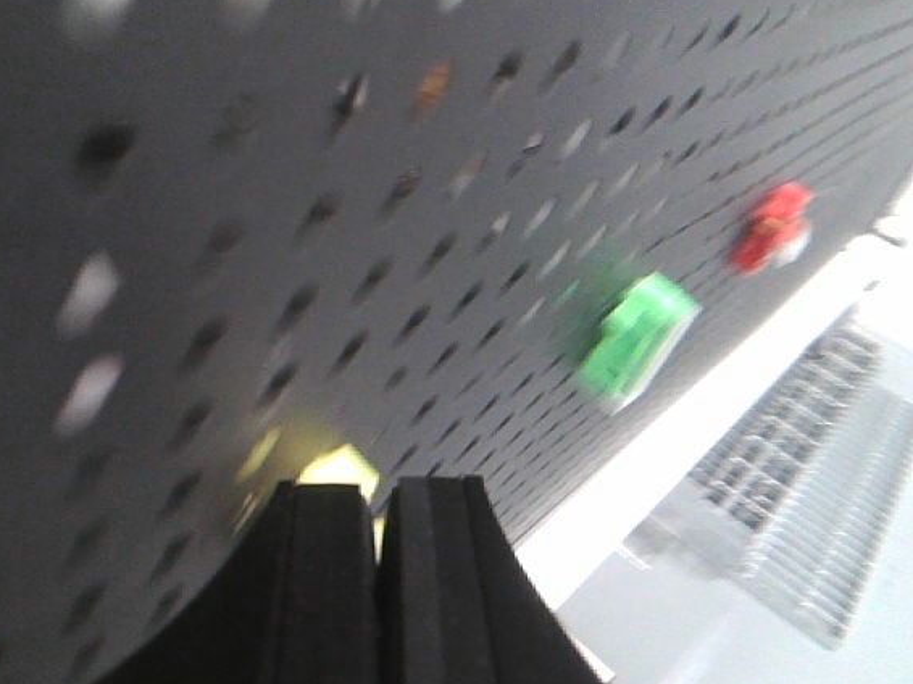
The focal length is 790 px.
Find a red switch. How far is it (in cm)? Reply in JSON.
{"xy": [778, 229], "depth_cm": 31.5}
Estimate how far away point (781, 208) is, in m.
0.314
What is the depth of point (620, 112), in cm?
17.3
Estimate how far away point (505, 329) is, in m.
0.197
